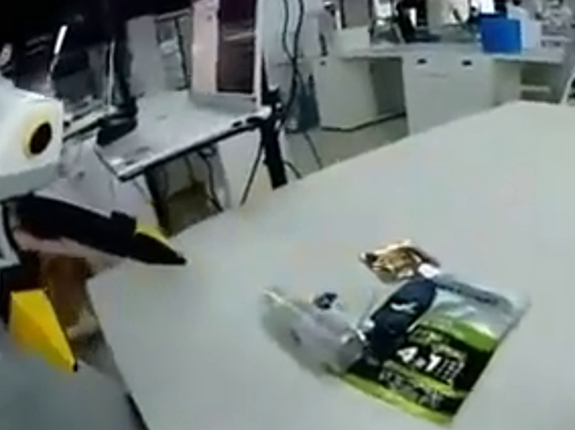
Q1. Looking at this photo, what's the depth of the white table located at (565, 301)?
a) 1.0 feet b) 1.6 feet c) 2.5 feet
A1. a

Q2. Please report the distance between the lens and the spot at pixel (368, 106).
a) 12.4 feet b) 6.2 feet
A2. a

Q3. please estimate depth for the spot at pixel (480, 418)
a) 1.5 feet b) 0.8 feet c) 2.8 feet d) 5.3 feet
A3. b

Q4. From the camera's point of view, how much farther is the spot at pixel (356, 88) than the spot at pixel (484, 98)?
a) 4.0 feet b) 5.7 feet c) 2.8 feet d) 8.1 feet
A4. a

Q5. Of the two, the spot at pixel (474, 57) and the spot at pixel (230, 49), which is closest to the camera?
a) the spot at pixel (230, 49) b) the spot at pixel (474, 57)
A5. a

Q6. Please report the distance between the lens and the spot at pixel (539, 333).
a) 1.0 feet b) 0.6 feet
A6. a

Q7. distance from the white table located at (565, 301) to the spot at pixel (368, 106)?
a) 12.0 feet b) 18.1 feet c) 41.3 feet d) 27.3 feet
A7. a

